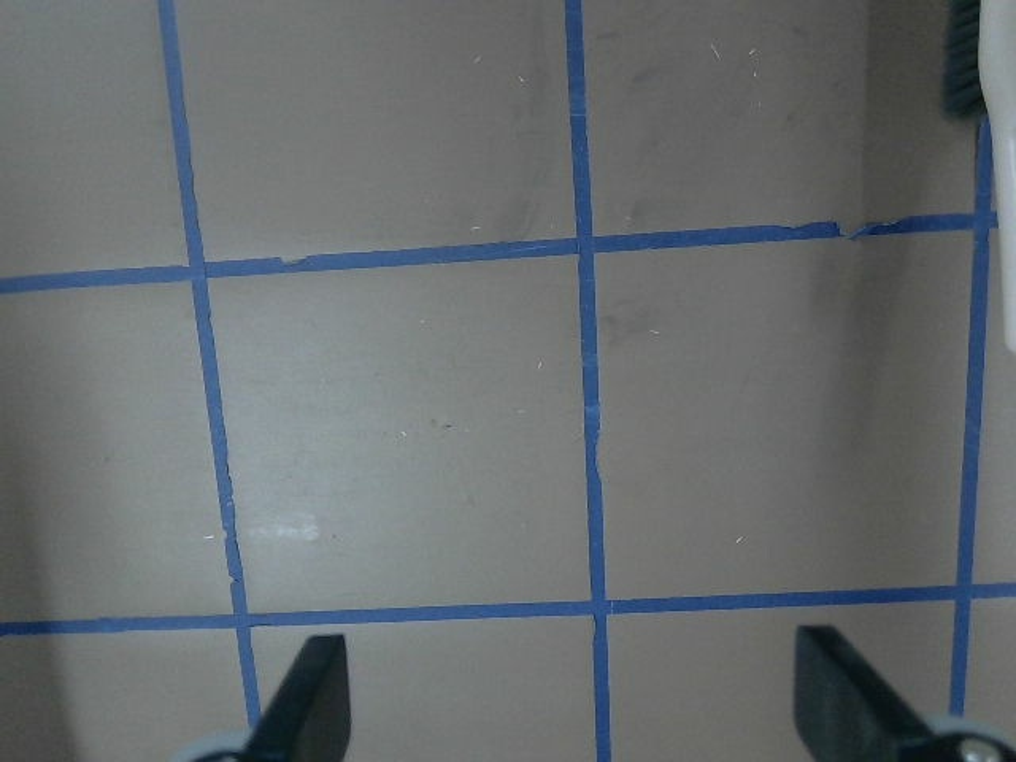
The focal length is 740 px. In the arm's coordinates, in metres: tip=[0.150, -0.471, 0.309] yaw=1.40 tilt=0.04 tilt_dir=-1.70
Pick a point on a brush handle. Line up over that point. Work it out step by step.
Brush handle: at (989, 62)
Going straight down, the gripper lands at: (552, 421)
Offset right in the picture ~ 0.230 m
Offset up in the picture ~ 0.195 m
Picture right, in the arm's axes = (cos(yaw), sin(yaw)) = (cos(1.40), sin(1.40)) = (0.170, 0.985)
Picture up, in the arm's axes = (-sin(yaw), cos(yaw)) = (-0.985, 0.170)
Move = offset right * picture right + offset up * picture up = 0.230 * (0.170, 0.985) + 0.195 * (-0.985, 0.170) = (-0.153, 0.260) m
Goal = tip + move = (0.150, -0.471) + (-0.153, 0.260) = (-0.003, -0.211) m
Length of the move = sqrt((-0.153)**2 + 0.260**2) = 0.302 m
Lined up already (within 0.02 m)? 0.302 >= 0.02, so no
